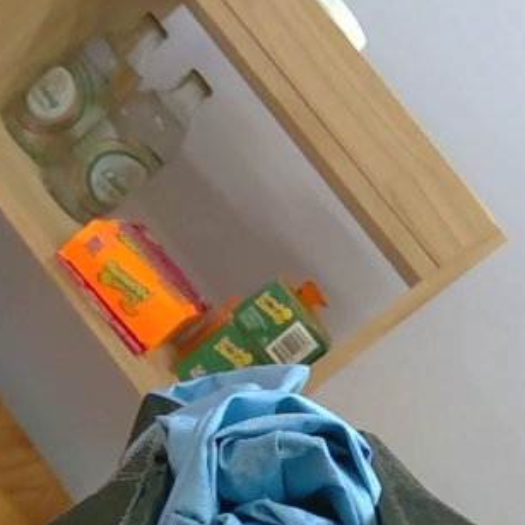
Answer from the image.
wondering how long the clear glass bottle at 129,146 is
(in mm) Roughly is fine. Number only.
166
